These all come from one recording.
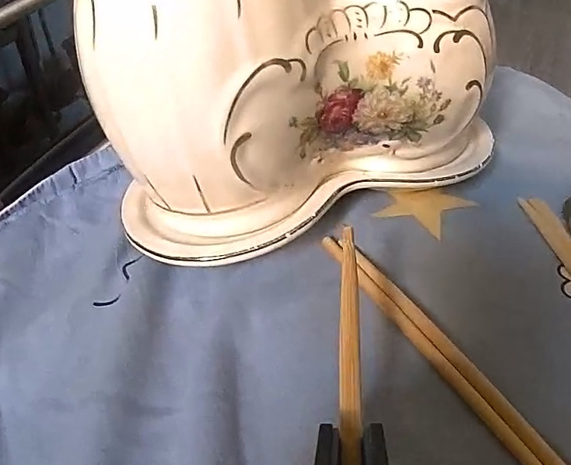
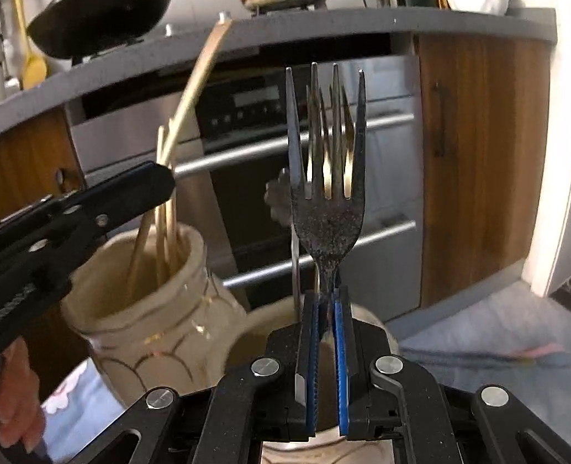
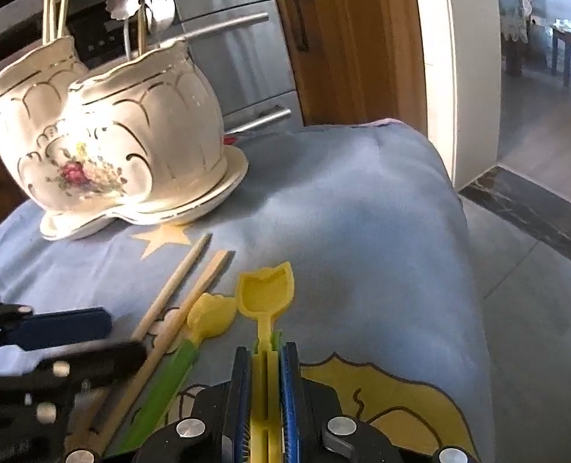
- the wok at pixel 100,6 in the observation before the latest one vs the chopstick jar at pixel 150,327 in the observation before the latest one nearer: The chopstick jar.
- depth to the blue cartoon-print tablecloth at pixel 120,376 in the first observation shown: 165mm.
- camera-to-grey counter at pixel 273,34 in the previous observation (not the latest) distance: 419mm.
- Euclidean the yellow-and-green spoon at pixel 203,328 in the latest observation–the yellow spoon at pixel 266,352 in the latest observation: 55mm.
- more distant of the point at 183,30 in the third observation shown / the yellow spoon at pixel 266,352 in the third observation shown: The point at 183,30 in the third observation shown.
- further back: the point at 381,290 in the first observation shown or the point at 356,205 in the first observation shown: The point at 356,205 in the first observation shown.
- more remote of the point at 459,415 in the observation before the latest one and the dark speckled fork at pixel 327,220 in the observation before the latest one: The dark speckled fork at pixel 327,220 in the observation before the latest one.
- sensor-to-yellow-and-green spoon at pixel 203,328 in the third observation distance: 163mm.
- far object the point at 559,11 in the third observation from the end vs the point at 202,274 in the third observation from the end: The point at 559,11 in the third observation from the end.
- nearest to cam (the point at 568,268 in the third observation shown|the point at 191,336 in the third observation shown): The point at 191,336 in the third observation shown.
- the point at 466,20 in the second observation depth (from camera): 471mm.
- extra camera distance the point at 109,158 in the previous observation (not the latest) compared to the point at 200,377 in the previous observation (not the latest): 322mm.
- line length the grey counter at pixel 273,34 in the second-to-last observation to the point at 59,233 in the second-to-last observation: 424mm.
